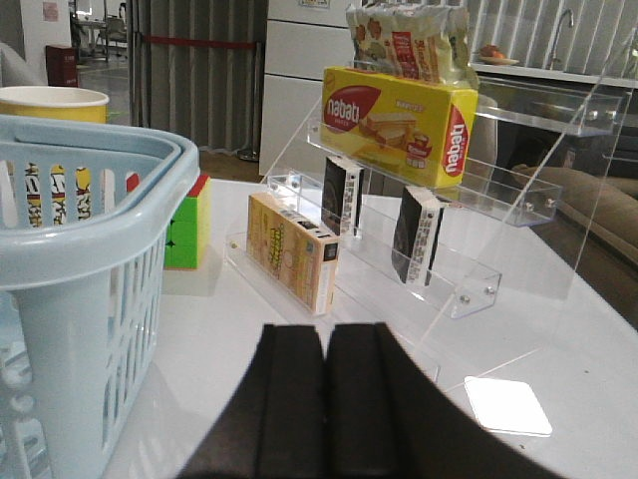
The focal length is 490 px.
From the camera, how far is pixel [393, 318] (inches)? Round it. The camera is 21 inches from pixel [393, 318].
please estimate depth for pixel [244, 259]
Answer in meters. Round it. 0.61 meters from the camera.
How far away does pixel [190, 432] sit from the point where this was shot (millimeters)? Depth: 351 millimeters.
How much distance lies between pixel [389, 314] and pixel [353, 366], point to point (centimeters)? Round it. They're about 44 centimeters apart.
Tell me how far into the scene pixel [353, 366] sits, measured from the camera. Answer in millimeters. Somewhere near 98 millimeters.
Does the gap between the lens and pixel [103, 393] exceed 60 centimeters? no
